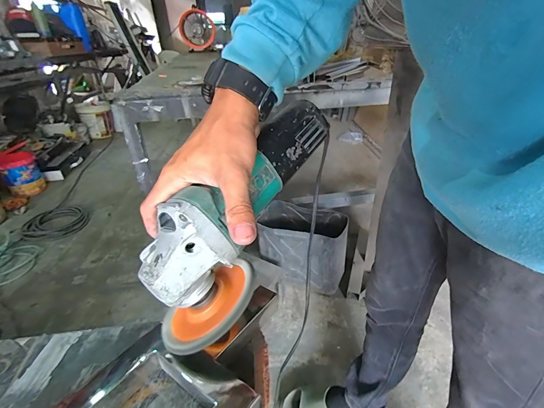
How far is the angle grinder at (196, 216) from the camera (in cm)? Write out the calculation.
Opposite edges: (138, 277), (329, 131)
True span ≈ 23.0 cm
Apparent span = sqrt((329 - 138)^2 + (277 - 131)^2) = 240 px
Focal length ≈ 310 px
Depth = focal length * true span / apparent span = 310 * 23.0 / 240 = 29.7 cm
